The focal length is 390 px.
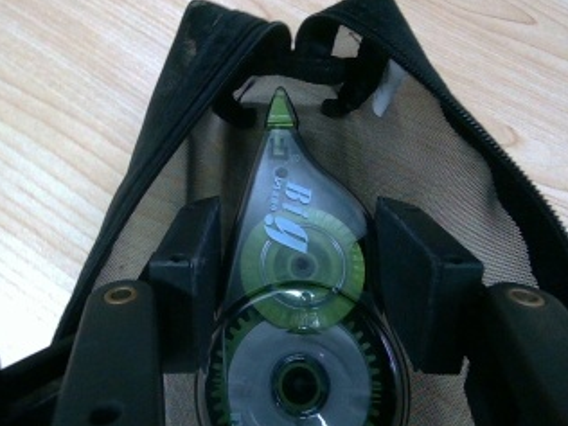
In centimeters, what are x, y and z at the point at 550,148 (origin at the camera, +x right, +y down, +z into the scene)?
(11.4, -2.8, 17.4)

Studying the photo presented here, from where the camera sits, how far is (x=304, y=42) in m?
0.12

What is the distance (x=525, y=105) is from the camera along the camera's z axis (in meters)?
0.18

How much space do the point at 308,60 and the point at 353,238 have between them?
0.247 ft

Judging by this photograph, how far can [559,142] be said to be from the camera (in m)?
0.17

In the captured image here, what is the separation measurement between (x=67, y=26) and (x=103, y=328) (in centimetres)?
18.1

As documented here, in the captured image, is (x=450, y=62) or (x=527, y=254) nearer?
(x=527, y=254)

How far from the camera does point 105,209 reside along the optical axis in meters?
0.16

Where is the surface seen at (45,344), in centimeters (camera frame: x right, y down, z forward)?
(-8.9, 4.9, 14.0)

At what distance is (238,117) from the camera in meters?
0.17

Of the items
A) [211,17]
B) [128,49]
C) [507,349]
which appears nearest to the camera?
[507,349]

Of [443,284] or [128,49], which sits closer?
[443,284]

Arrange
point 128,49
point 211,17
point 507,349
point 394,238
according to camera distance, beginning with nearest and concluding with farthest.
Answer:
point 507,349
point 394,238
point 211,17
point 128,49

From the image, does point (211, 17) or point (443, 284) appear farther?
point (211, 17)

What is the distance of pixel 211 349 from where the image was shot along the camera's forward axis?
78 millimetres

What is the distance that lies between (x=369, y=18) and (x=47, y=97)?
0.15 meters

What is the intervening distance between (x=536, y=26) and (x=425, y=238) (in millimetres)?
172

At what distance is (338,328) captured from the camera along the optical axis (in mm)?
78

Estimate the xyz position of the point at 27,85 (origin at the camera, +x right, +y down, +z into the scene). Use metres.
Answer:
(-0.118, -0.059, 0.171)

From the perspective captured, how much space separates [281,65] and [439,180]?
0.268 feet

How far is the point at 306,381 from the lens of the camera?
0.07 m

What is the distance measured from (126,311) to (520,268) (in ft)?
0.50

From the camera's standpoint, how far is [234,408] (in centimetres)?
7.4
